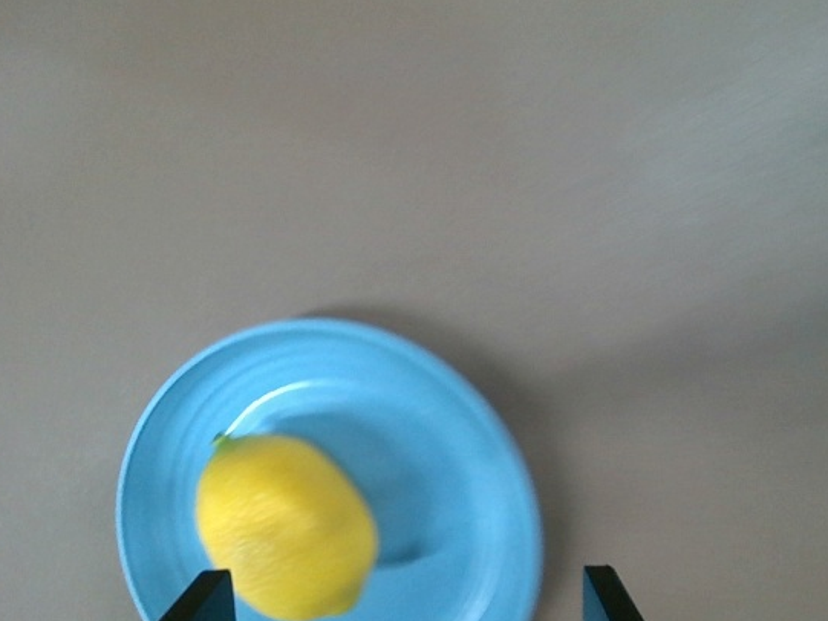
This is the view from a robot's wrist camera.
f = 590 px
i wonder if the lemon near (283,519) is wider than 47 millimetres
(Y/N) Y
